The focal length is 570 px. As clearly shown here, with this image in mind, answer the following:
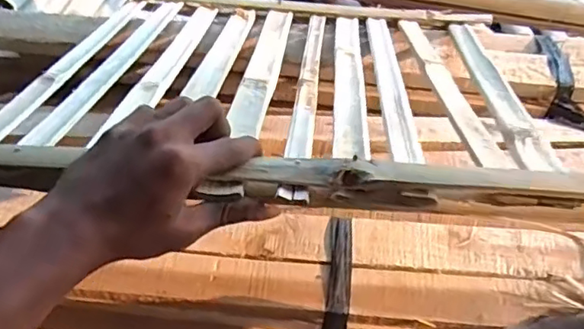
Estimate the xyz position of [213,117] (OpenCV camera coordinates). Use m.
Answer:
(-0.052, -0.031, 0.375)

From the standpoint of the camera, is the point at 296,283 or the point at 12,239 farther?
the point at 296,283

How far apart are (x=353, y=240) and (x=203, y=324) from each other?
6.82 inches

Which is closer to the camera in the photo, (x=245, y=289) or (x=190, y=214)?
(x=190, y=214)

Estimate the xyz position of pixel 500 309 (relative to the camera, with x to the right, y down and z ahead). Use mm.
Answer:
(192, 133, 533)

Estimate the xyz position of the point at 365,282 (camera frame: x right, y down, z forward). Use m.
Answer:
(0.070, 0.112, 0.550)

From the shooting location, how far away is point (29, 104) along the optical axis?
1.610 ft

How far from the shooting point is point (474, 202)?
0.372 meters

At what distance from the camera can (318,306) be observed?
0.538 meters

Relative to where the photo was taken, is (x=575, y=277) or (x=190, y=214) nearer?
(x=190, y=214)

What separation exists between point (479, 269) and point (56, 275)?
39.5cm

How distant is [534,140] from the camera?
1.436 feet

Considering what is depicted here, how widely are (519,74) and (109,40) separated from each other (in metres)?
0.481

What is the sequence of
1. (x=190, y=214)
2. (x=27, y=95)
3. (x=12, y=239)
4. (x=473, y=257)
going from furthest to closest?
1. (x=473, y=257)
2. (x=27, y=95)
3. (x=190, y=214)
4. (x=12, y=239)

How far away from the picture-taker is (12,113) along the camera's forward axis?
47.6 cm

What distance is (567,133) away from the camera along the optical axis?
0.657 m

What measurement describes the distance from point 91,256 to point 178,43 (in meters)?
0.361

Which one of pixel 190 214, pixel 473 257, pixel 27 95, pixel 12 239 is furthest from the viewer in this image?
pixel 473 257

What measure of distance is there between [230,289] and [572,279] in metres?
0.320

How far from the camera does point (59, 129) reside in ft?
1.465

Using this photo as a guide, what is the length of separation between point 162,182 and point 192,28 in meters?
0.391

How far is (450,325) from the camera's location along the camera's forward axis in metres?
0.538

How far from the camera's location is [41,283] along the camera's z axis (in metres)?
0.311
